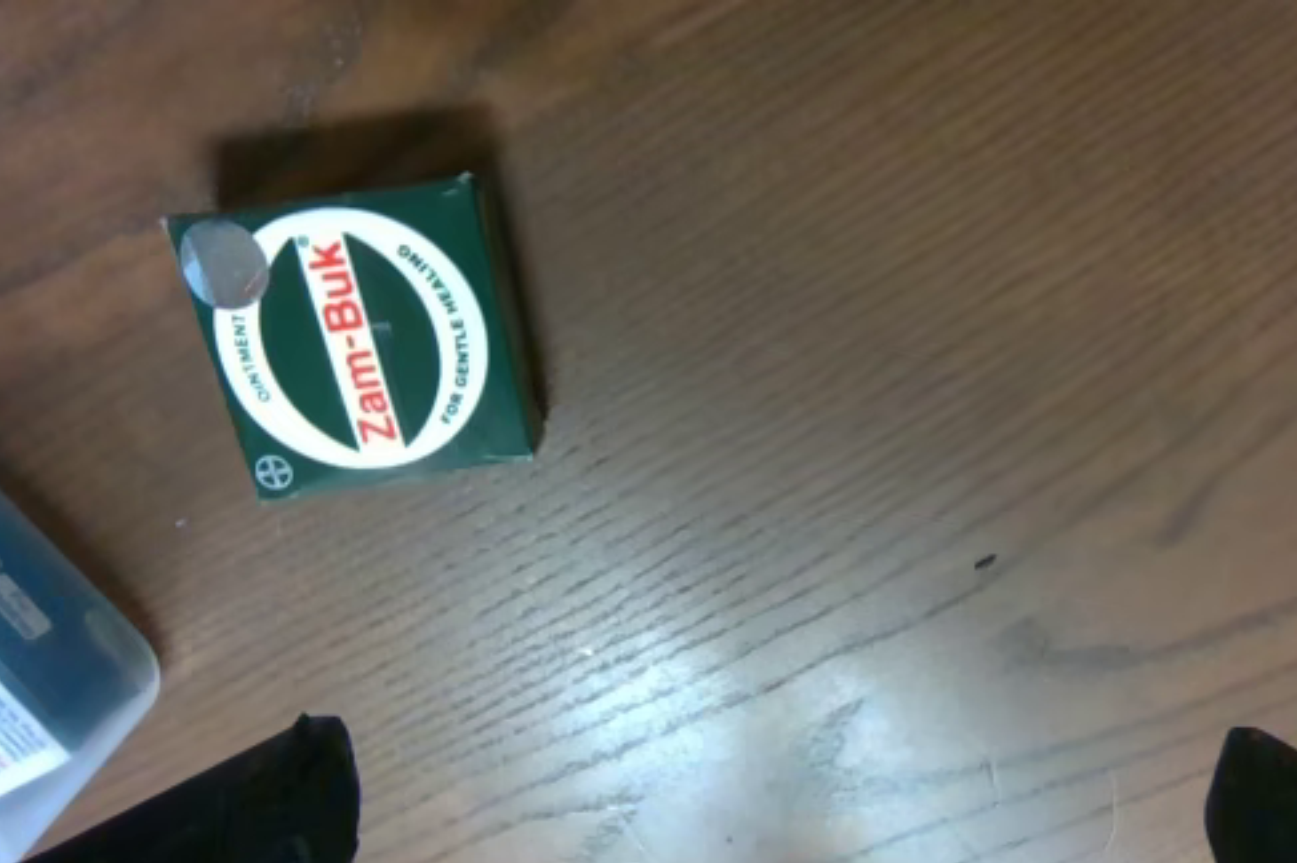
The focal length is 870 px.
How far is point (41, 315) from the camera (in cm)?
19.7
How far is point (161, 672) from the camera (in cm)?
23.0
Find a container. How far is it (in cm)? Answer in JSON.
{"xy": [46, 661], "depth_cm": 20.3}
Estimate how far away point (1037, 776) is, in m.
0.278
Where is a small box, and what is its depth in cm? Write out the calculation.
Position in the image: (371, 360)
Edge pixels: (214, 360), (514, 310)
Size in pixels = √((514 − 214)² + (360 − 310)²) = 304 px
Physical size ≈ 6.3 cm
Distance from the camera = focal length × physical size ÷ size in pixels = 870 × 6.3 ÷ 304 = 18.0 cm
